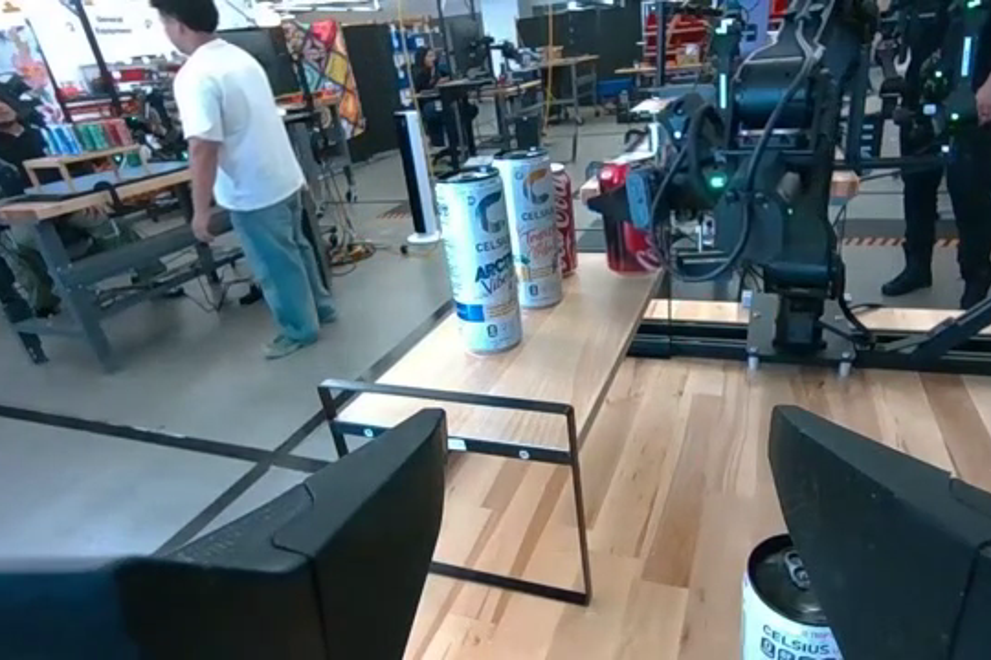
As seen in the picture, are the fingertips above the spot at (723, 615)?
Yes.
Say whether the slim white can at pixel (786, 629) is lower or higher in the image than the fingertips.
The slim white can at pixel (786, 629) is lower in the image.
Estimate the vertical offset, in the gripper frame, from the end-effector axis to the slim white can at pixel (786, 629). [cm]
The gripper should go 16.2 centimetres down.
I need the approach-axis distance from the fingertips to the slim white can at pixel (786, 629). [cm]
It's 11.1 centimetres.
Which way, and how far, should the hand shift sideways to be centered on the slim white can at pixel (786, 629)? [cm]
Estimate: 9.4 centimetres right.
